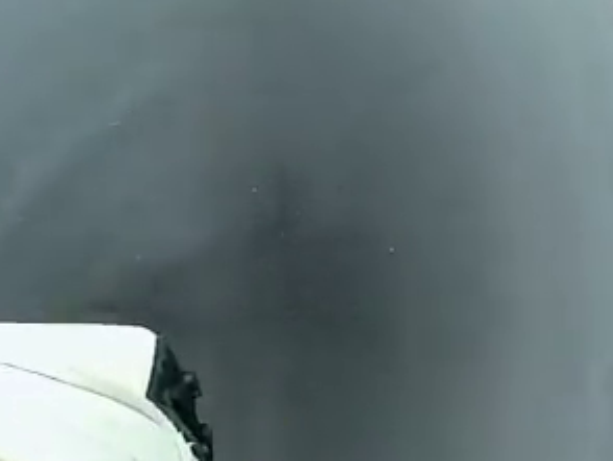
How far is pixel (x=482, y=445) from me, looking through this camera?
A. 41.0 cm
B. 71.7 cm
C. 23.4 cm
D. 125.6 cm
C. 23.4 cm
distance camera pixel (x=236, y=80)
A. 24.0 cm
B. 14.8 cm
A. 24.0 cm
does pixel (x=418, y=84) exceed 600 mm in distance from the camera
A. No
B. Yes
A. No
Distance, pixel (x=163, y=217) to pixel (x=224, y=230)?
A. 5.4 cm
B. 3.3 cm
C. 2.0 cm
B. 3.3 cm
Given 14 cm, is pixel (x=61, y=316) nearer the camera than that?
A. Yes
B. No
B. No
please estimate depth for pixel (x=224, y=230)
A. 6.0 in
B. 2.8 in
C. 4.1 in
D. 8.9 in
D. 8.9 in
